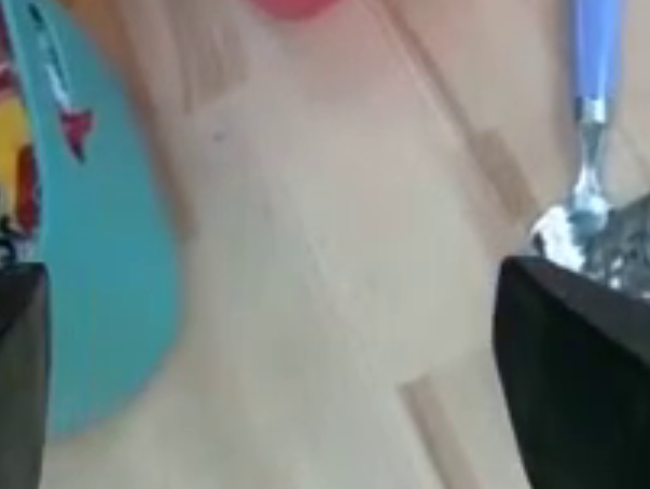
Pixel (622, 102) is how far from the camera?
35.4 cm.

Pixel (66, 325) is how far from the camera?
30.2 cm.

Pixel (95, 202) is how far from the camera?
31.5 cm.

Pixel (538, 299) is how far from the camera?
11.1 cm.

